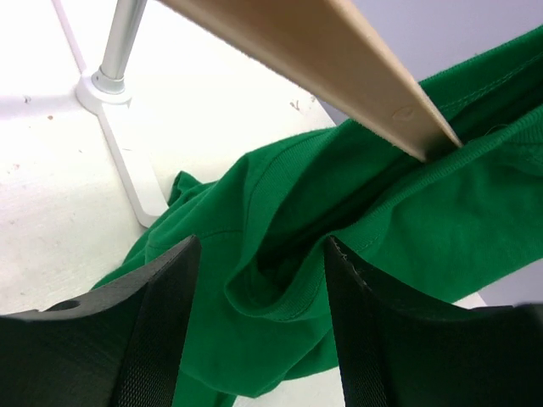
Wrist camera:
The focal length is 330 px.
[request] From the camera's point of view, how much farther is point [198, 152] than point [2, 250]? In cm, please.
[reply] 18
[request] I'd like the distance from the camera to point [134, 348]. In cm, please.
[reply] 8
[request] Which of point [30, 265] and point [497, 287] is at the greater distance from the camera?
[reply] point [497, 287]
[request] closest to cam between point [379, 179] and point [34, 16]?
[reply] point [379, 179]
